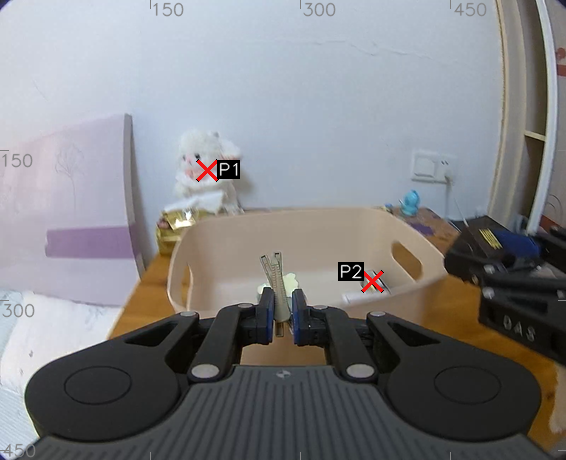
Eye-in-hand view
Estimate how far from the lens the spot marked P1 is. The distance between the lens and the spot marked P1 is 545 millimeters.
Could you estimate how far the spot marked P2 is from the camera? The spot marked P2 appears at a camera distance of 369 millimeters.
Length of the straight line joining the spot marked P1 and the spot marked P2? Taking depth into account, the spot marked P1 and the spot marked P2 are 400 millimeters apart.
